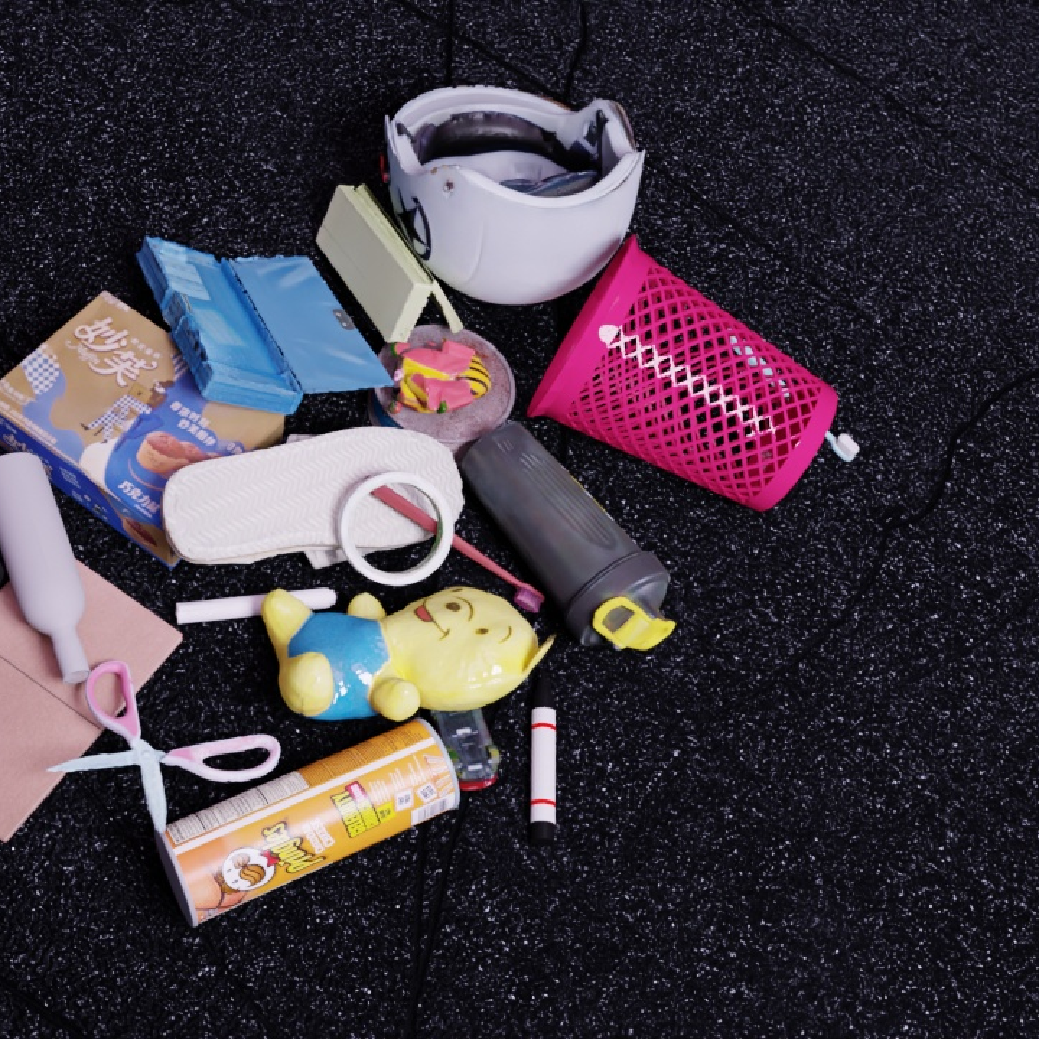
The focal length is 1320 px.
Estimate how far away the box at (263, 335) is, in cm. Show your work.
Opposite edges: (144, 240), (389, 384)
True span across the view ≈ 25.4 cm
Apparent span = √((389 − 144)² + (384 − 240)²) = 284 px
Depth = focal length × true span ÷ apparent span = 1320 × 25.4 ÷ 284 = 118.1 cm
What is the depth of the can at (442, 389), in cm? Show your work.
Opposite edges: (378, 354), (513, 407)
True span across the view ≈ 13.2 cm
Apparent span = √((513 − 378)² + (407 − 354)²) = 145 px
Depth = focal length × true span ÷ apparent span = 1320 × 13.2 ÷ 145 = 120.2 cm
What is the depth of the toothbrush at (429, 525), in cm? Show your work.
Opposite edges: (380, 487), (540, 610)
True span across the view ≈ 17.0 cm
Apparent span = √((540 − 380)² + (610 − 487)²) = 202 px
Depth = focal length × true span ÷ apparent span = 1320 × 17.0 ÷ 202 = 111.1 cm
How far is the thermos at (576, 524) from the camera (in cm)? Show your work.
Opposite edges: (496, 428), (650, 648)
True span across the view ≈ 22.9 cm
Apparent span = √((650 − 496)² + (648 − 428)²) = 269 px
Depth = focal length × true span ÷ apparent span = 1320 × 22.9 ÷ 269 = 112.4 cm
